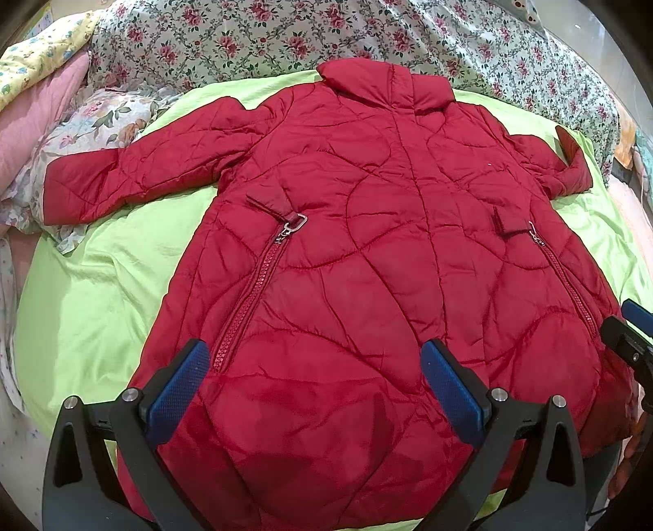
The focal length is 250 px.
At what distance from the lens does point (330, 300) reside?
20.0cm

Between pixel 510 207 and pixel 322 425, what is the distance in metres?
0.316

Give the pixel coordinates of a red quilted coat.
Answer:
(359, 228)

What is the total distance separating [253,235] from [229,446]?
0.180 metres

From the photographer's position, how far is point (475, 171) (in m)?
0.278

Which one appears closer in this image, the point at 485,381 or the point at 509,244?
the point at 485,381

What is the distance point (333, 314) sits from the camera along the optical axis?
0.195 meters

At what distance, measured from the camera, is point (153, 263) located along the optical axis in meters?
0.255

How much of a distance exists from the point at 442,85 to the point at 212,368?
554 millimetres

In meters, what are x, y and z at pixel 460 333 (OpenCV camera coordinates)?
(0.125, 0.056, 0.186)

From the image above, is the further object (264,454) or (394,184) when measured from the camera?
(394,184)

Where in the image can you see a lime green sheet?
[94, 294]

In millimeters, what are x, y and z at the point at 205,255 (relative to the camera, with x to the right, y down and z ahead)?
(-98, -11, 210)

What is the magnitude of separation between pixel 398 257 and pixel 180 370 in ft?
0.627

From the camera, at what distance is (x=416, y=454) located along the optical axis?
133mm

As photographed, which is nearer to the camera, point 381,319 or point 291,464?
point 291,464

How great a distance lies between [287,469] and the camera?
11.2 centimetres

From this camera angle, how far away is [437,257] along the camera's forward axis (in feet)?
0.725

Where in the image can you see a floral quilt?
(285, 36)

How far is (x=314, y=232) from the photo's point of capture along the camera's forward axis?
232mm
